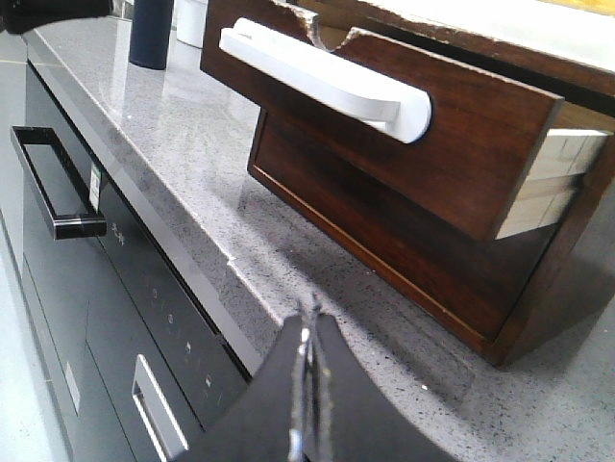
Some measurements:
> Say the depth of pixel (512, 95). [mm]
I'd say 228 mm.
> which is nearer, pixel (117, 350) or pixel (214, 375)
Pixel (214, 375), it seems.
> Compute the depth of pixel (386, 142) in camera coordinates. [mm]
Close to 288 mm.
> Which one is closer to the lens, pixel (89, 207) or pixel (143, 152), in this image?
That would be pixel (143, 152).
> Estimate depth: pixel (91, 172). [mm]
Depth: 714 mm.
